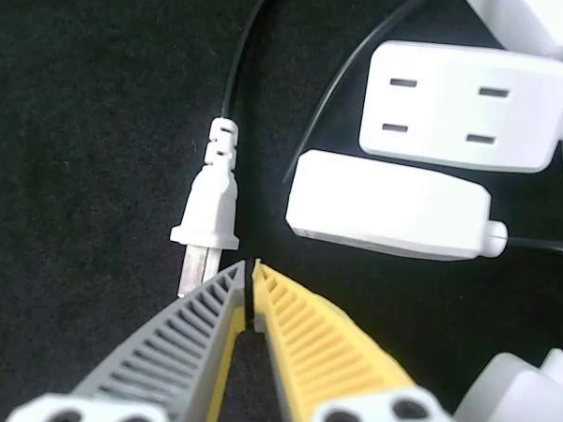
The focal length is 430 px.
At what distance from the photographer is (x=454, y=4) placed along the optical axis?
140 mm

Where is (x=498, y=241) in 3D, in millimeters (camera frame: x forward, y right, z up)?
(110, 55, -8)

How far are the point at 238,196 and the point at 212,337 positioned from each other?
2.17 inches

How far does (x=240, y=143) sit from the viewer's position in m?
0.141

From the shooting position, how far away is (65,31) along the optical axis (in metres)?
0.148

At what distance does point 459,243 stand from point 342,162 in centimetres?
3.4

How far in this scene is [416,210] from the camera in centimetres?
10.5

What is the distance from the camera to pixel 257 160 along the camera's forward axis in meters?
0.140

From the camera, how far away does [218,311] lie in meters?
0.106

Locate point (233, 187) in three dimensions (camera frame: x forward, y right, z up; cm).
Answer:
(12.7, -1.4, 0.7)

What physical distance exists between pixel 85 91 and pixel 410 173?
0.366ft

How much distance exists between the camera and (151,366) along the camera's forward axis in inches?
3.34

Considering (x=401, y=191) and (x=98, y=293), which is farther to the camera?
(x=98, y=293)

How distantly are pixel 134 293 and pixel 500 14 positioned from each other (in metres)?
0.141

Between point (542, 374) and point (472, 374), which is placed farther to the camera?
point (472, 374)

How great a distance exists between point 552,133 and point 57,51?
0.155 meters

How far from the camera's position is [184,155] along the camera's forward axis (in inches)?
5.59

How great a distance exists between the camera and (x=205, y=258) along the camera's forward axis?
0.393 ft

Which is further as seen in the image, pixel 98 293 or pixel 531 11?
pixel 98 293

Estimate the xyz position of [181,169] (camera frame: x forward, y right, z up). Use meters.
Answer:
(0.142, -0.033, 0.014)

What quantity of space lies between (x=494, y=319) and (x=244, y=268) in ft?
0.253
